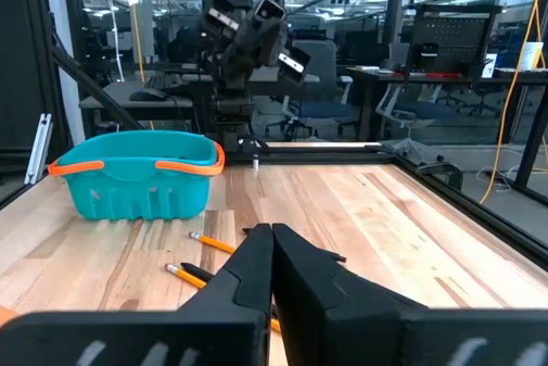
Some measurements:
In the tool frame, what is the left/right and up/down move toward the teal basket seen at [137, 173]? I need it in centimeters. left: 14.5 cm, then down: 10.1 cm
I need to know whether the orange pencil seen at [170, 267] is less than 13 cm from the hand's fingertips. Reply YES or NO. NO
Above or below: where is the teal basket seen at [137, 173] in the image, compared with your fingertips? above
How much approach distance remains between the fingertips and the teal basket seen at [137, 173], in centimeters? approximately 33.7 cm
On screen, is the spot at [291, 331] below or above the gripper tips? below
